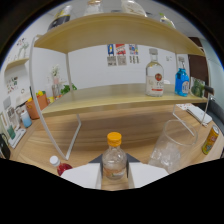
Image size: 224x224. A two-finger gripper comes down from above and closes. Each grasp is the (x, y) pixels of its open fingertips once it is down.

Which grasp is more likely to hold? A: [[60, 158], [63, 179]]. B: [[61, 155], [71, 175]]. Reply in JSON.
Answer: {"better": "A", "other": "blocked"}

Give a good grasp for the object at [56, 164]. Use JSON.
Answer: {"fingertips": [[55, 174], [68, 162]]}

